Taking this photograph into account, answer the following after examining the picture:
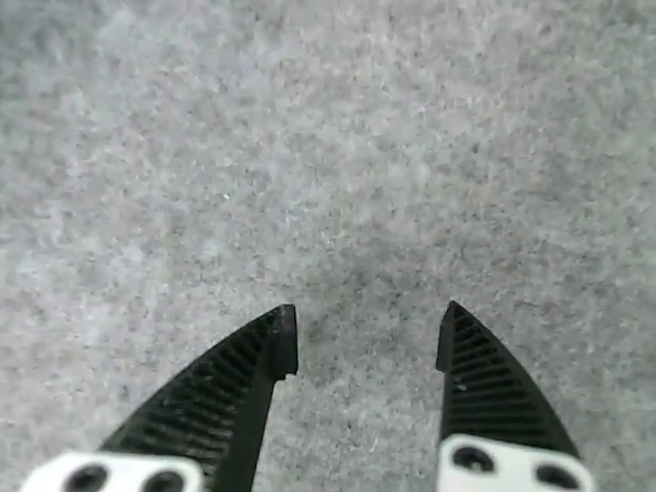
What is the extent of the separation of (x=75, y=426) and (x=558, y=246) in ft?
0.490

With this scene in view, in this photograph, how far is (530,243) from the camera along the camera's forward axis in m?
0.130

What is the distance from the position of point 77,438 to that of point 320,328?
0.080 m

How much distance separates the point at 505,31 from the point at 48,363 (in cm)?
15.8

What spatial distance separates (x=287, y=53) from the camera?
126 mm

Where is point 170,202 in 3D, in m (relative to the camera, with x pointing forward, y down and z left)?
(0.131, -0.011, 0.041)

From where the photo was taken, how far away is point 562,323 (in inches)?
5.24

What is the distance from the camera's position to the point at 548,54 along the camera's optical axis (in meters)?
0.125

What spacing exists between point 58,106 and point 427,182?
0.104 m

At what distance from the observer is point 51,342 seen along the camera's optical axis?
0.136m

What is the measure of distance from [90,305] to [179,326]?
2.6 cm

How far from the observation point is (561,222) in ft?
0.425

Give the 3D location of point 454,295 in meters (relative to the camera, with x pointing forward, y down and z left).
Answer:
(0.132, 0.015, -0.039)

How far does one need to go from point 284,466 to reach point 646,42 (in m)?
0.156

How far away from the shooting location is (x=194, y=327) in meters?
0.135

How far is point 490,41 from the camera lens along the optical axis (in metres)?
0.125

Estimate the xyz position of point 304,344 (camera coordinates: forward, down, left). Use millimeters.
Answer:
(135, 30, 3)

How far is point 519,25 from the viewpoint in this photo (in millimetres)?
124
